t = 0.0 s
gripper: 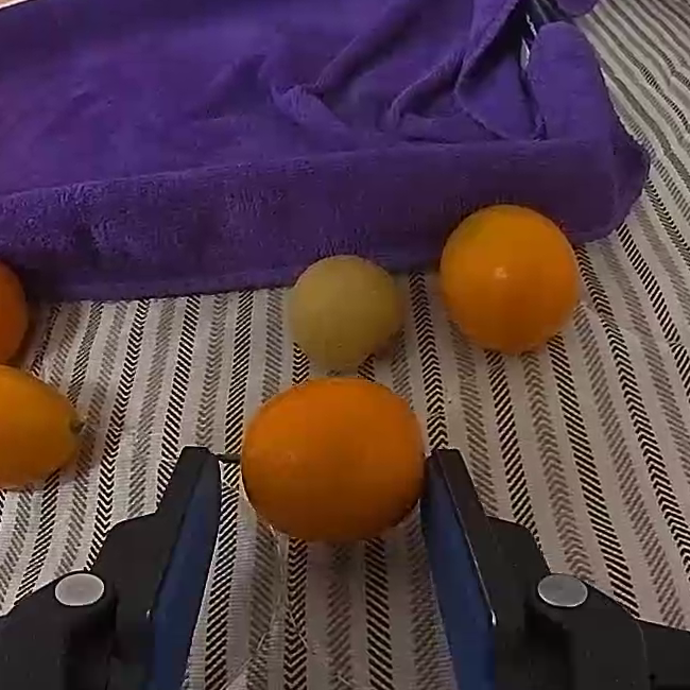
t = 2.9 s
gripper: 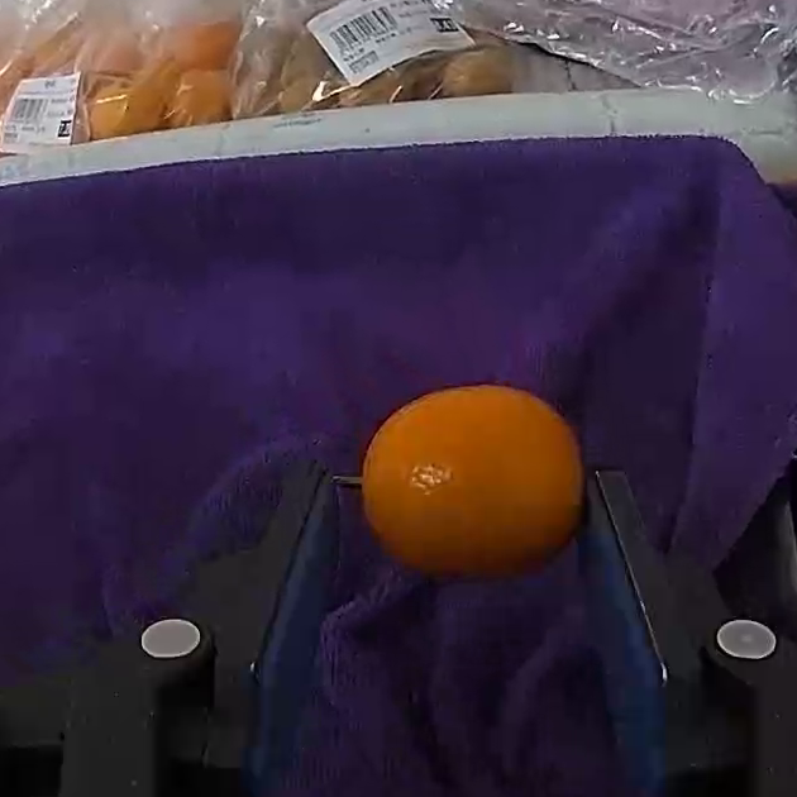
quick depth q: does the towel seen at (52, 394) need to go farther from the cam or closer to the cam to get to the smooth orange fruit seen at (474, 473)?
closer
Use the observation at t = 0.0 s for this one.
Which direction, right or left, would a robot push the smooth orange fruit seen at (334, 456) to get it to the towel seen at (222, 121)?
left
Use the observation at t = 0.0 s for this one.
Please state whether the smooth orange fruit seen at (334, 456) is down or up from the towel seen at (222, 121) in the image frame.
down
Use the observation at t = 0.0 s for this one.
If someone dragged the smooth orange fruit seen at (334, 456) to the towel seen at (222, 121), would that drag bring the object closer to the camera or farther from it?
farther
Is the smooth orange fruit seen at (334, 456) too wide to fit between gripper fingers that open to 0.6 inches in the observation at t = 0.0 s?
Yep.
